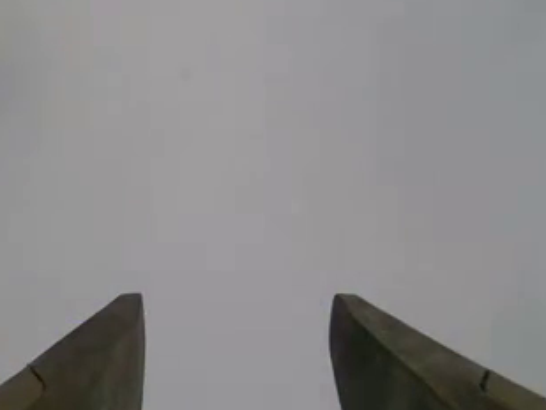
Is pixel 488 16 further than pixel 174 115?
Yes

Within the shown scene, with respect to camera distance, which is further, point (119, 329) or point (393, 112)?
point (393, 112)

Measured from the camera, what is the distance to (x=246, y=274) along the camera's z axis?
230mm

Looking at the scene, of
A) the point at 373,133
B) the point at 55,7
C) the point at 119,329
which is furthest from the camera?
the point at 373,133

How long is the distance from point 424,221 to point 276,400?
9.9 cm

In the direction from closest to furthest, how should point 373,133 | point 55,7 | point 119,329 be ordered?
1. point 119,329
2. point 55,7
3. point 373,133

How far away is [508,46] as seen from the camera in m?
0.287

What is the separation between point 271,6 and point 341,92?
49 mm

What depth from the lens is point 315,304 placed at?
0.773 feet

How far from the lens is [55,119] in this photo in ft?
0.718

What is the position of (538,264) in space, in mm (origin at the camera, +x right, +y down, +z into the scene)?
(115, 26, 269)

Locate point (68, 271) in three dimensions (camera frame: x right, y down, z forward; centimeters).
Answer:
(-7.8, 2.5, 20.9)

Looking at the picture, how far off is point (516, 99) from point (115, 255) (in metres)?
0.196

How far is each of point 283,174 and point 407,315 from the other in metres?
0.078

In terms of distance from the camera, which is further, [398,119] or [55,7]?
[398,119]

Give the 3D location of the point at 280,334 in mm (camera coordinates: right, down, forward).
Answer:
(2, 52, 229)

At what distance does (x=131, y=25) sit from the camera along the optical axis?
0.235m

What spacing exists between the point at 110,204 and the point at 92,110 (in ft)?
0.128

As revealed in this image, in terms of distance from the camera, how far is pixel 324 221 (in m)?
0.244

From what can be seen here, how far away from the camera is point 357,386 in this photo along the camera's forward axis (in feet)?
0.303

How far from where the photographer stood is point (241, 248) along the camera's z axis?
23.1 centimetres

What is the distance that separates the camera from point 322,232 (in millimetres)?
242

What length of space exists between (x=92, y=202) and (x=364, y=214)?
0.113 metres
